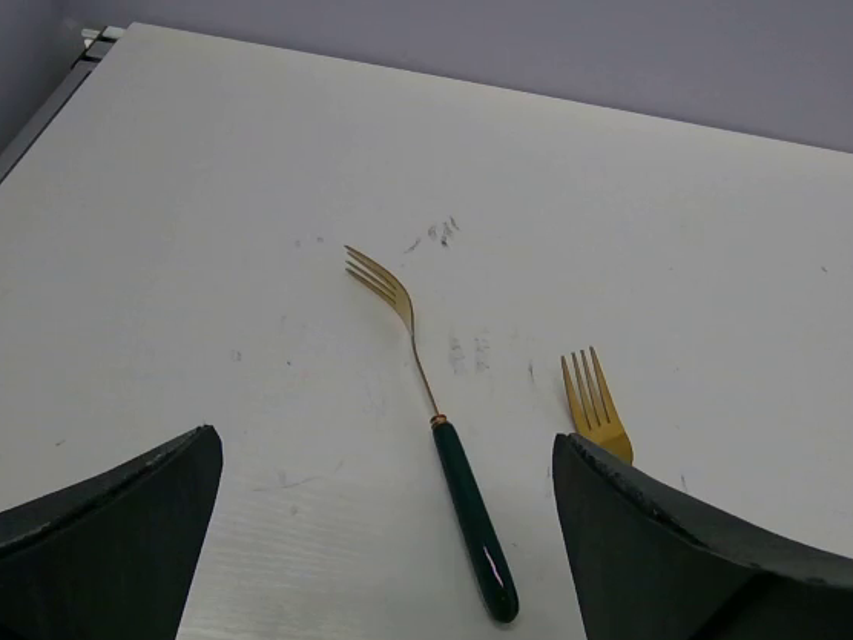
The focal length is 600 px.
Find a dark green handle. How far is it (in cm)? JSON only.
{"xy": [487, 553], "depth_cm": 23.3}
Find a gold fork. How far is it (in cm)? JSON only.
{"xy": [591, 405], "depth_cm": 28.7}
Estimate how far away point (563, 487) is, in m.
0.142
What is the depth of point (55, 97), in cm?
37.5
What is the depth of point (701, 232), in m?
0.379
